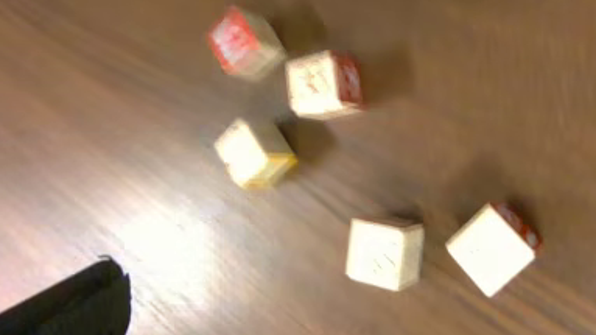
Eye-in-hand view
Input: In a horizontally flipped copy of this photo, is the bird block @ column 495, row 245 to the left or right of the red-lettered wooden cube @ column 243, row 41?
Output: left
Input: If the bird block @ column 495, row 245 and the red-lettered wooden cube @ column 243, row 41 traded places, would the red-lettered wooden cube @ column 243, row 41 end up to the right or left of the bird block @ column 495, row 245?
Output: right
